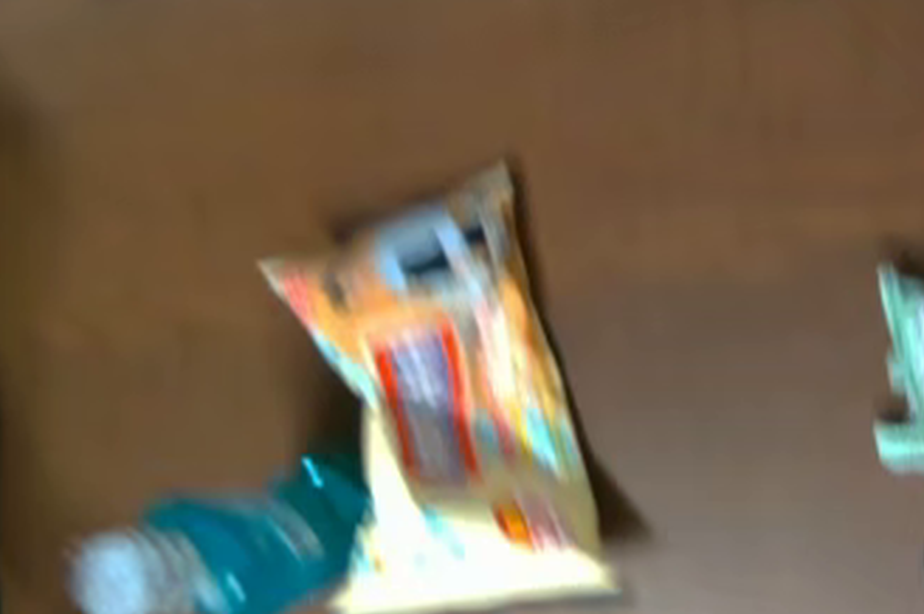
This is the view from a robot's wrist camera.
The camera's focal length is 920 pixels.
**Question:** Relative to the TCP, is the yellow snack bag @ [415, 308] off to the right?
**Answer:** No

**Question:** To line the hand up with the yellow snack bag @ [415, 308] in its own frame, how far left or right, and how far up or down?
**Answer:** 0.4 inches to the left, then 5.7 inches down

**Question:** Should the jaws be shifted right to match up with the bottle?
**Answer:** No

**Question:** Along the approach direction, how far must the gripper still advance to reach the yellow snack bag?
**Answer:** 12.5 inches

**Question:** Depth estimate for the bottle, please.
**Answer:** 14.7 inches

